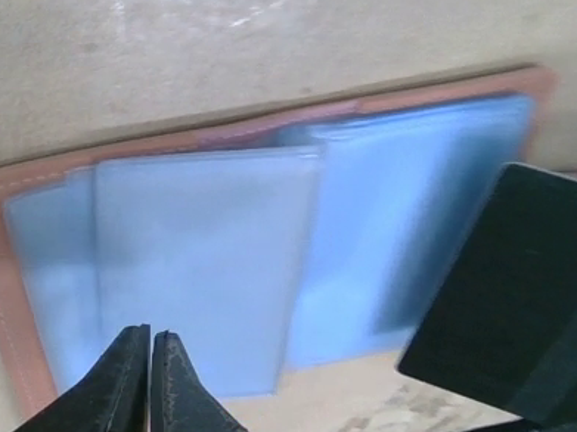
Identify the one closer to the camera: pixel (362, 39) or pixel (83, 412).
pixel (83, 412)
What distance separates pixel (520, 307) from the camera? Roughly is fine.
around 19 centimetres
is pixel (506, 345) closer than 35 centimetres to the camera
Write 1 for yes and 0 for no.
1
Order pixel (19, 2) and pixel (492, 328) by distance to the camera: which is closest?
pixel (19, 2)
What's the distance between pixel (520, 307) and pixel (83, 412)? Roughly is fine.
around 14 centimetres
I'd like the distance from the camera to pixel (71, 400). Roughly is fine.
around 9 centimetres
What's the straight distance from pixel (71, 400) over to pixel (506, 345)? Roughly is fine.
around 14 centimetres
